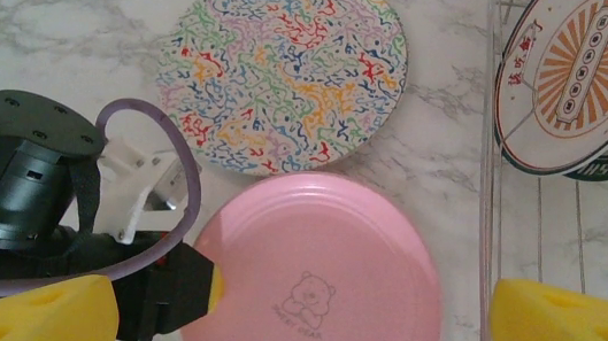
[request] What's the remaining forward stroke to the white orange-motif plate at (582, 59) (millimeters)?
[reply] About 256 millimetres
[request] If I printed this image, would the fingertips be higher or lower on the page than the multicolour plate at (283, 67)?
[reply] Lower
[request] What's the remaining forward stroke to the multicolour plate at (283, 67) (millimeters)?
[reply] About 375 millimetres
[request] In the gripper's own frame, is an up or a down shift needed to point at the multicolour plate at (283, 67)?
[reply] Down
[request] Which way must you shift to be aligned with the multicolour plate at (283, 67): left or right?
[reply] Left
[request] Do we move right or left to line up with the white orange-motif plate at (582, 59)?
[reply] Right
